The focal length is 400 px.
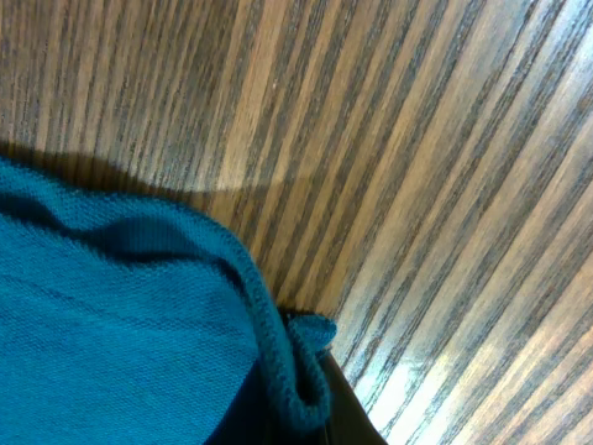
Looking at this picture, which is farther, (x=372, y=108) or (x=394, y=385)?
(x=394, y=385)

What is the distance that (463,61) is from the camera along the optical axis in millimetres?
67

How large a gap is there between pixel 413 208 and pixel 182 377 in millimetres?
70

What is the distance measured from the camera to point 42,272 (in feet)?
0.29

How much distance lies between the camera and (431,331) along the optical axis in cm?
8.9

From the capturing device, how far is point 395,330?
9.0 centimetres

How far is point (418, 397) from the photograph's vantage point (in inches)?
3.83

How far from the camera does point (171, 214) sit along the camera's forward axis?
8.2cm

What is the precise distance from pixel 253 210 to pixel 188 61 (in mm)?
30

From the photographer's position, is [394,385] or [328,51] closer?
[328,51]

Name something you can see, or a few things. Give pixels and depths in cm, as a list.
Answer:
- rolled hem (274, 328): 7.8 cm

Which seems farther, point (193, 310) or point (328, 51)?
point (193, 310)

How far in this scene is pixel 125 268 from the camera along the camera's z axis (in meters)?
0.09

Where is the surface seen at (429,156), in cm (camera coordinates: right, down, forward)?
(2.5, -1.2, 7.4)

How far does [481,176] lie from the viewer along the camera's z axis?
0.244ft

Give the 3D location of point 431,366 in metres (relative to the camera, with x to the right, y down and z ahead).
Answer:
(0.032, 0.034, 0.093)

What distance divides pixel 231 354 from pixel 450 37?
0.263 ft
